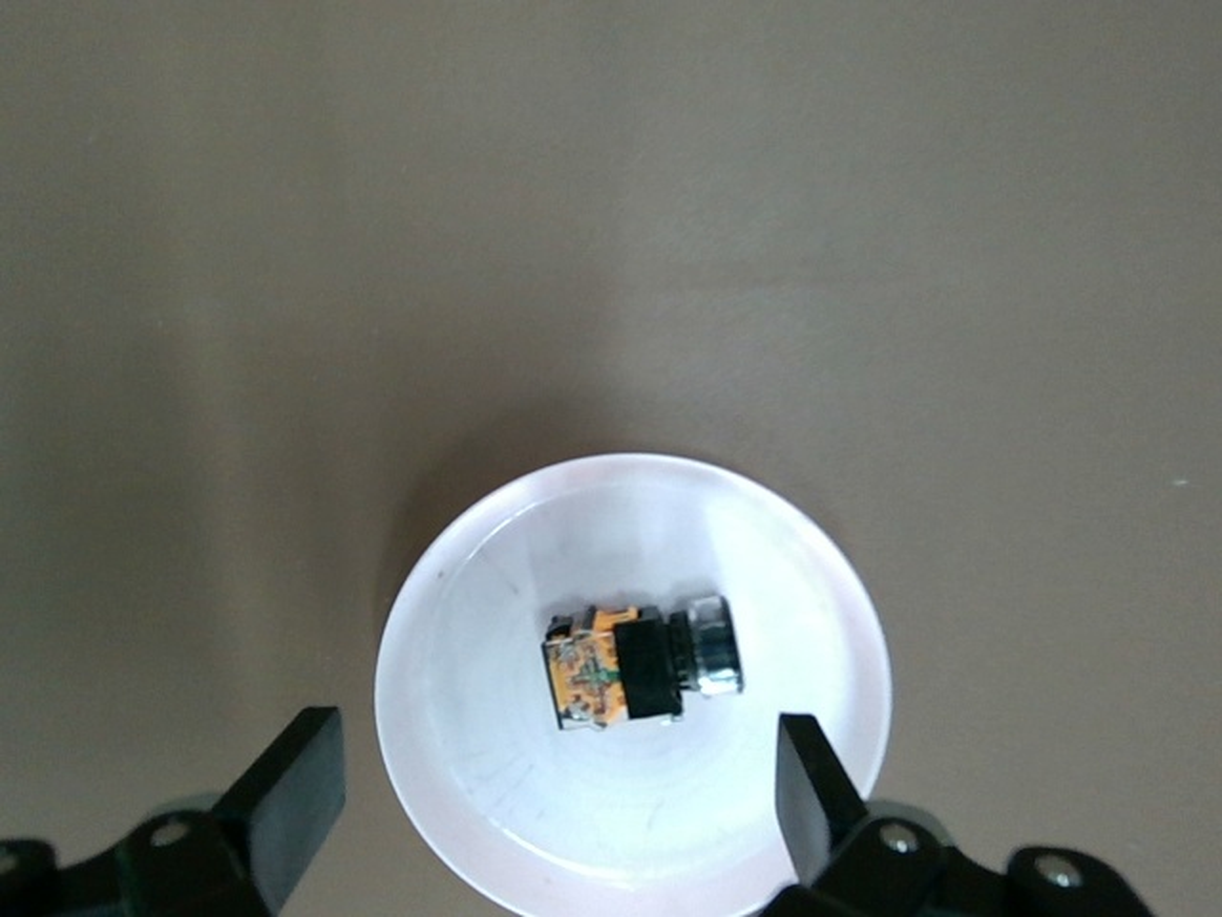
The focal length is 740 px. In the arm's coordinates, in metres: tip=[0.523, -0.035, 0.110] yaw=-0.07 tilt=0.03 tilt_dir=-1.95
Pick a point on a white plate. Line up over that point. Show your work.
White plate: at (642, 820)
Spot straight below the gripper: (586, 579)
Gap right in the picture: about 0.020 m
Gap up in the picture: about -0.098 m
Picture right, in the arm's axes = (cos(yaw), sin(yaw)) = (cos(-0.07), sin(-0.07)) = (0.998, -0.070)
Picture up, in the arm's axes = (-sin(yaw), cos(yaw)) = (0.070, 0.998)
Move = gap right * picture right + gap up * picture up = 0.020 * (0.998, -0.070) + (-0.098) * (0.070, 0.998) = (0.013, -0.099) m
New position = tip + move = (0.523, -0.035) + (0.013, -0.099) = (0.536, -0.134) m
Distance to move = sqrt(0.013^2 + (-0.099)^2) = 0.100 m
Lined up to begin with (within 0.02 m)? 0.100 >= 0.02, so no
